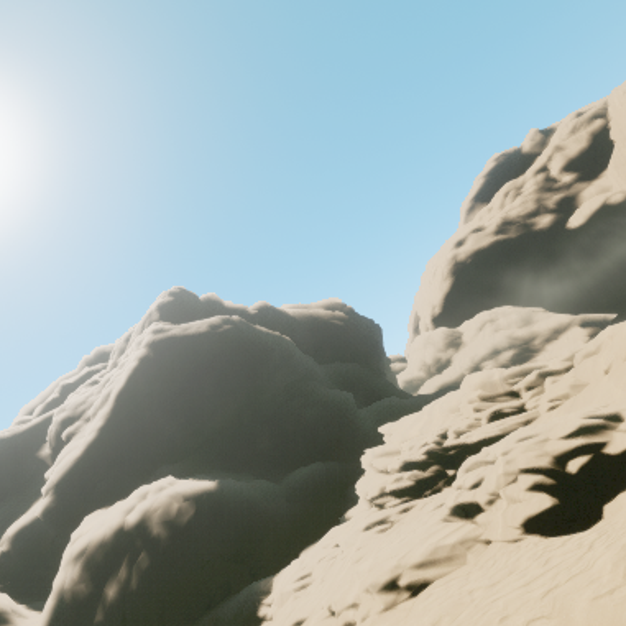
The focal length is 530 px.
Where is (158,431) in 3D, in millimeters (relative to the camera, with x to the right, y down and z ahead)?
(-11849, 9188, 38328)

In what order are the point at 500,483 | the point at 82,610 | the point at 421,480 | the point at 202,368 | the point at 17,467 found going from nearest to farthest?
the point at 500,483
the point at 421,480
the point at 82,610
the point at 202,368
the point at 17,467

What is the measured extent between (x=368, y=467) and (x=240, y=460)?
1461 centimetres

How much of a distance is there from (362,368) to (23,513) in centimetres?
3544

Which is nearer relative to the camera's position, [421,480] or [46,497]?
[421,480]

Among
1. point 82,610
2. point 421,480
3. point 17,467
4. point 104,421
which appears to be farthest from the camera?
point 17,467

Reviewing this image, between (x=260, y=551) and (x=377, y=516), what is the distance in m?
9.57

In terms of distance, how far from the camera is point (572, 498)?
1236cm

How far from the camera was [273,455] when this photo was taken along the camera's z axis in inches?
1467

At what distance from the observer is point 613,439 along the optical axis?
40.2 feet

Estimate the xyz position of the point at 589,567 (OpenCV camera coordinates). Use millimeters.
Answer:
(3850, 3668, 7766)

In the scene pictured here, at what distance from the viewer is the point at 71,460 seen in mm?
34317

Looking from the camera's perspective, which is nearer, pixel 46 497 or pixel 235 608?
pixel 235 608

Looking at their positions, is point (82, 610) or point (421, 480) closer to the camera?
point (421, 480)

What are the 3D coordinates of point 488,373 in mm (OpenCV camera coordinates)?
(7043, 2662, 22410)

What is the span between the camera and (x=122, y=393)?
128ft

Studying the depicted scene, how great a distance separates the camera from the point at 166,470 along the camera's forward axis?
3324 centimetres

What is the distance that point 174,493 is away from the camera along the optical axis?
84.7ft

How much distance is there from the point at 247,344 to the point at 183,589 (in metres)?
23.7

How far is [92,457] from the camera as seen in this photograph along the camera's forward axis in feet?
115

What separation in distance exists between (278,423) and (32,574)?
61.5 ft

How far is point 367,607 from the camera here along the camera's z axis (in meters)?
12.0

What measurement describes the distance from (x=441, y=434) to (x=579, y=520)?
8151 millimetres
